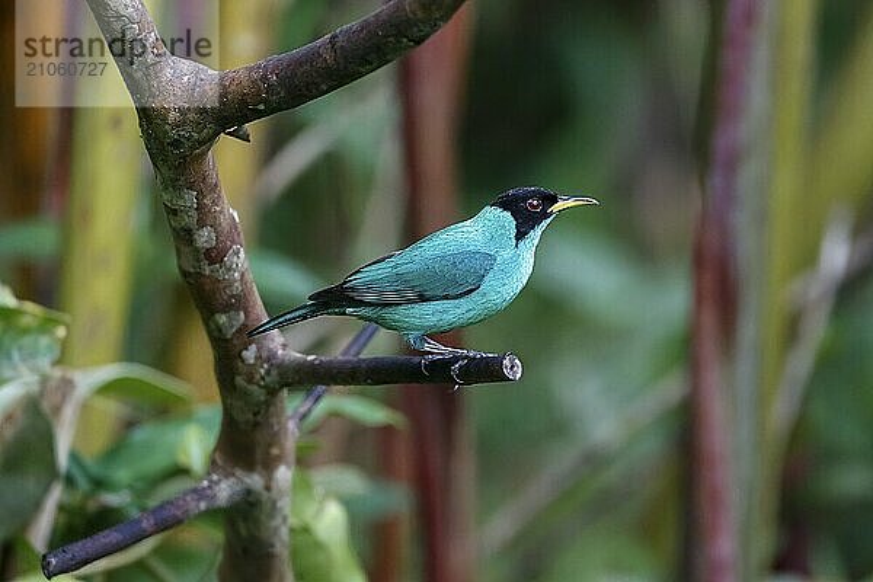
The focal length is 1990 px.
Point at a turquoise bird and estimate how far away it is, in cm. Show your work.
Position in the image: (443, 274)
Edges: (250, 335), (597, 201)
Span in pixels = √((597 − 250)² + (335 − 201)²) = 372 px
True span ≈ 13.2 cm
Distance = focal length × true span ÷ span in pixels = 1990 × 13.2 ÷ 372 = 70.6 cm
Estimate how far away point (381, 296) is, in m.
0.702
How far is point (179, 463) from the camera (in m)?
0.967
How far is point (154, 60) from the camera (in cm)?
68.3
